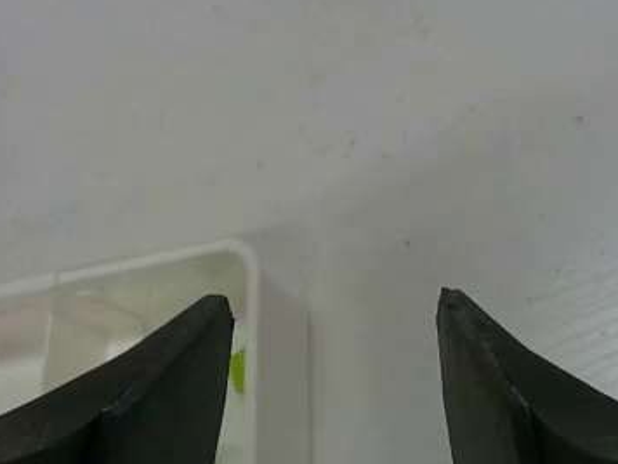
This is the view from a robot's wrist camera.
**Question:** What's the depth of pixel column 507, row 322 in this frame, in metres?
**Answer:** 0.261 m from the camera.

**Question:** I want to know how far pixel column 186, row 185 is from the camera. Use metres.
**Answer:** It's 0.362 m away.

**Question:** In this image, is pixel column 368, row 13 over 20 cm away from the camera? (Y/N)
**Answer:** Y

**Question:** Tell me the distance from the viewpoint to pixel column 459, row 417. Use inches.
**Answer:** 4.4 in or so.

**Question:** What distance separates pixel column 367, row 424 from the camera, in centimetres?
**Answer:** 27.4 cm, roughly.

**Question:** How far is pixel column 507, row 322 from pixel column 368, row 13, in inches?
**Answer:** Somewhere around 6.9 in.

